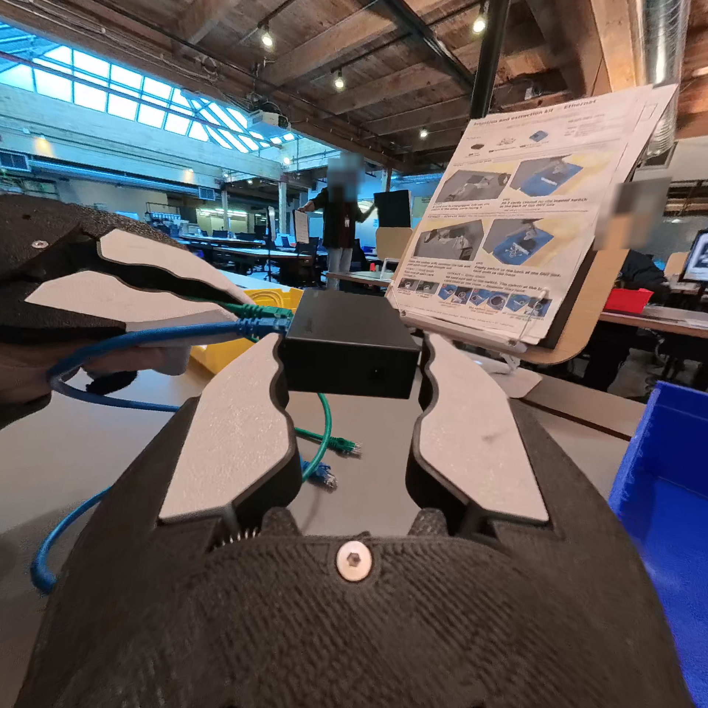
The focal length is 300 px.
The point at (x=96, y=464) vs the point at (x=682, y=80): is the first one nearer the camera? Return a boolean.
True
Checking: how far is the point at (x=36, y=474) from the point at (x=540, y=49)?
5.86 m.
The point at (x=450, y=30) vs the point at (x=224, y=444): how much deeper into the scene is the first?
3.50 m.
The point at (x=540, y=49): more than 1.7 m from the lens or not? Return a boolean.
True
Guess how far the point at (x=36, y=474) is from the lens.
0.26 m.
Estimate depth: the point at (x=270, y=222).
3.60 m.
